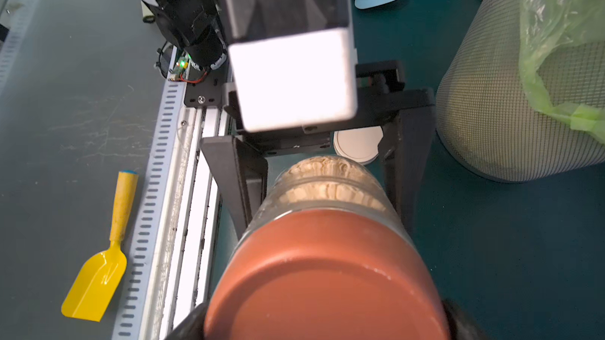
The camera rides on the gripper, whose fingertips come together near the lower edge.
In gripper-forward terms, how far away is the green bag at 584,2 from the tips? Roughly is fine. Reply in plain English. To be level with the green bag at 584,2, the gripper must still advance 12 centimeters.
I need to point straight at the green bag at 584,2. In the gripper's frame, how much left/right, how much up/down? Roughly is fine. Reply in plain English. The sideways and vertical offset from the gripper's axis to the green bag at 584,2 is 16 centimeters to the right and 11 centimeters up.
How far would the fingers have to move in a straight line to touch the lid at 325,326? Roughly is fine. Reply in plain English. Right now, the lid at 325,326 is 2 centimeters from the gripper tips.
